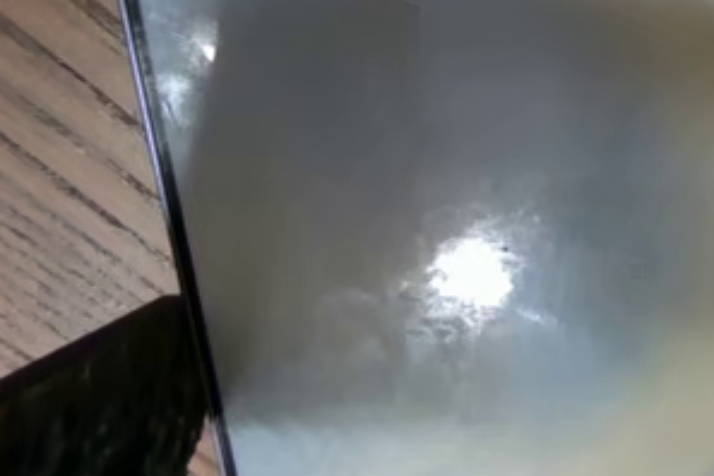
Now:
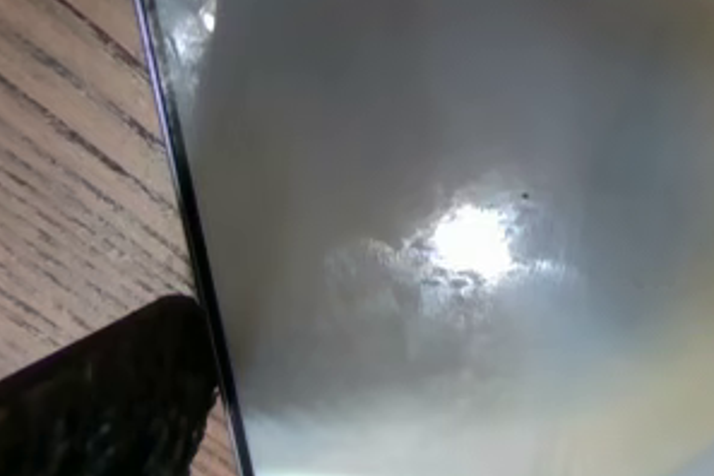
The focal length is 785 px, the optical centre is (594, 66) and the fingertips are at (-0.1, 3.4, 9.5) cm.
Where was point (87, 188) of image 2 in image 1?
[86, 241]
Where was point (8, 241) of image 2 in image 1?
[9, 293]
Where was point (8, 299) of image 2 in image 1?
[8, 348]
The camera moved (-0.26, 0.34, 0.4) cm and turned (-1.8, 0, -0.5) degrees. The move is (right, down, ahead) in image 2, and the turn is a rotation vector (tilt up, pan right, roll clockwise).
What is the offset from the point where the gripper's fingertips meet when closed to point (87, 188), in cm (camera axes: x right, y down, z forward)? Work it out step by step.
Same point in image 1: (86, 241)
Lens distortion: small
With the camera's turn undone = (86, 241) rotated by (1.8, 0, 0.5) degrees = (88, 211)
Parallax in y = 211 - 188 = 23 px
Pixels from centre = 211 - 66 = 145 px
Depth = (focal length · move down - pixels from centre · move ahead) / parallax = (785 · 0.34 - 145 · 0.4) / 23 = (266.9 - 58) / 23 = 208.9 / 23 = 9.1 cm
Right of the camera = (x - centre x) · depth / focal length = (87 - 594) · 9.1 / 785 = -5.9 cm
Down from the camera = (y - centre y) · depth / focal length = (188 - 66) · 9.1 / 785 = 1.4 cm
From the fingertips = (right, down, depth) - fingertips = (-5.9, 1.4, 9.1) - (-0.1, 3.4, 9.5) = (-5.8, -2.0, -0.4) cm
Would closing now pinch that exact spot? no
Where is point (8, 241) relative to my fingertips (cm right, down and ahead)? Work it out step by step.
Same point in image 1: (9, 293)
Lens distortion: small
With the camera's turn undone = (9, 293) rotated by (1.8, 0, 0.5) degrees = (12, 261)
Parallax in y = 261 - 241 = 20 px
Pixels from centre = 261 - 66 = 195 px
Depth = (focal length · move down - pixels from centre · move ahead) / parallax = (785 · 0.34 - 195 · 0.4) / 20 = (266.9 - 78) / 20 = 188.9 / 20 = 9.4 cm
Right of the camera = (x - centre x) · depth / focal length = (8 - 594) · 9.4 / 785 = -7.0 cm
Down from the camera = (y - centre y) · depth / focal length = (241 - 66) · 9.4 / 785 = 2.1 cm
From the fingertips = (right, down, depth) - fingertips = (-7.0, 2.1, 9.4) - (-0.1, 3.4, 9.5) = (-6.9, -1.3, -0.1) cm
Would closing now pinch that exact spot? no
